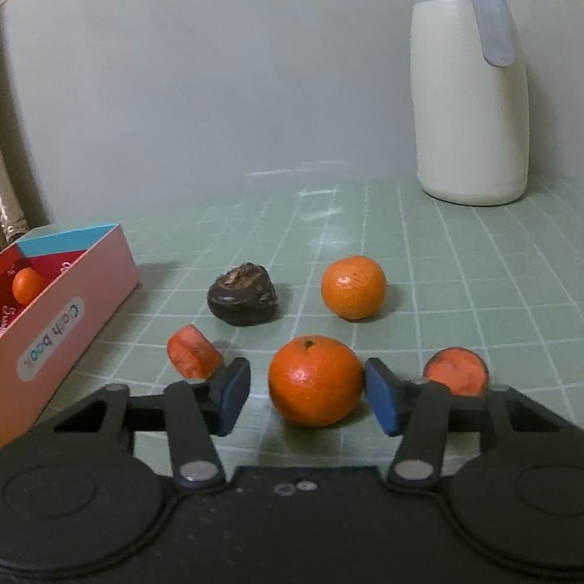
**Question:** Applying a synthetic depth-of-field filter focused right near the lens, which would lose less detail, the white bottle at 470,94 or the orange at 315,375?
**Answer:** The orange.

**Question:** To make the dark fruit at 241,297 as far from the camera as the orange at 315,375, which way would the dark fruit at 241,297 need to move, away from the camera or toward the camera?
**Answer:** Toward the camera.

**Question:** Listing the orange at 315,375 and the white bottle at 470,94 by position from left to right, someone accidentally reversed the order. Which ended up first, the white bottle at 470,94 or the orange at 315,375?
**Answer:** The white bottle.

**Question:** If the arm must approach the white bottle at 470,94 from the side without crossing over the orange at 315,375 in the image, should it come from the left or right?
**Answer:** Right.

